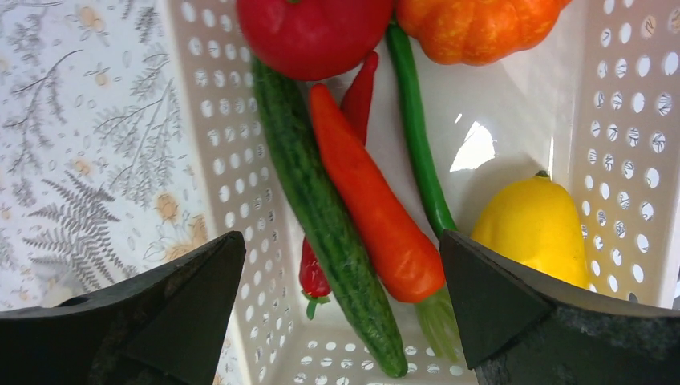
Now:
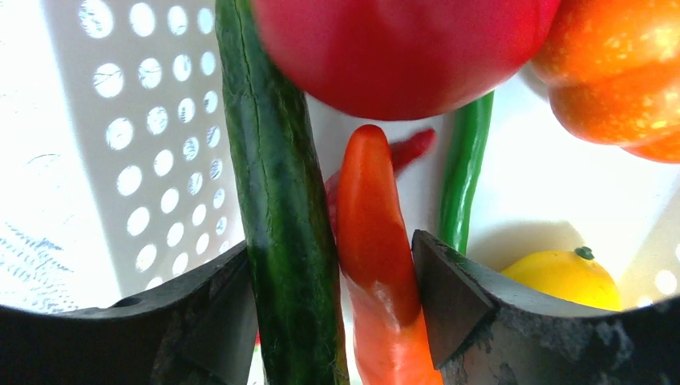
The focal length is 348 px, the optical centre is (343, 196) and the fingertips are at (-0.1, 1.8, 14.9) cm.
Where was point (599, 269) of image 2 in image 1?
[555, 184]
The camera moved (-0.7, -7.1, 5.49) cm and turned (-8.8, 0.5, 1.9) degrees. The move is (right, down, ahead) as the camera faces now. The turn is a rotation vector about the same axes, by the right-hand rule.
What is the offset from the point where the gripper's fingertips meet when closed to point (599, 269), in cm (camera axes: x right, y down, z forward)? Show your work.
Same point in image 1: (555, 184)
Lens distortion: small
With the camera's turn undone = (555, 184) rotated by (8.8, -0.5, -1.9) degrees = (553, 123)
Shift in y = 123 - 269 = -146 px
Pixels from centre = 123 - 196 = -73 px
Depth = (focal length * move down - pixels from centre * move ahead) / shift = (348 * (-7.1) - (-73) * 5.49) / (-146) = (-2470.8 - (-400.77)) / (-146) = -2070.03 / (-146) = 14.2 cm
Right of the camera ≈ 10.6 cm
Down from the camera ≈ 3.0 cm
From the fingertips = (right, down, depth) - fingertips = (10.6, 3.0, 14.2) - (-0.1, 1.8, 14.9) = (10.7, 1.2, -0.7) cm
Would closing now pinch that exact spot? no
